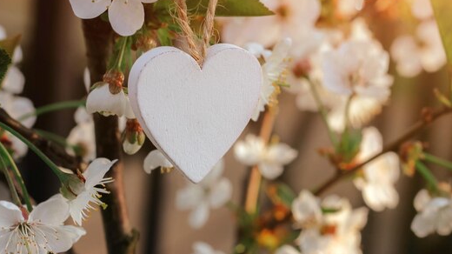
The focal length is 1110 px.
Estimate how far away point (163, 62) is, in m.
0.313
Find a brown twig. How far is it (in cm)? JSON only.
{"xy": [387, 149], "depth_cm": 43.7}
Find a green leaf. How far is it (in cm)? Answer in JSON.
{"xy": [450, 13], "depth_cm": 38.3}
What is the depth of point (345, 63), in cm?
46.9
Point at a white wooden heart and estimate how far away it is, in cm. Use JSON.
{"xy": [194, 103], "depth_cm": 32.2}
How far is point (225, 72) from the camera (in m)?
0.325
